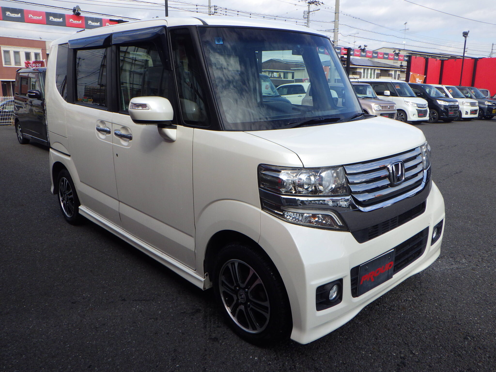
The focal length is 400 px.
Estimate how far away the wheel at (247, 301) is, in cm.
215.0
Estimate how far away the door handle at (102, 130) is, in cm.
287.5
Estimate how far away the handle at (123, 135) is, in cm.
276.3
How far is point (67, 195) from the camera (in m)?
3.850
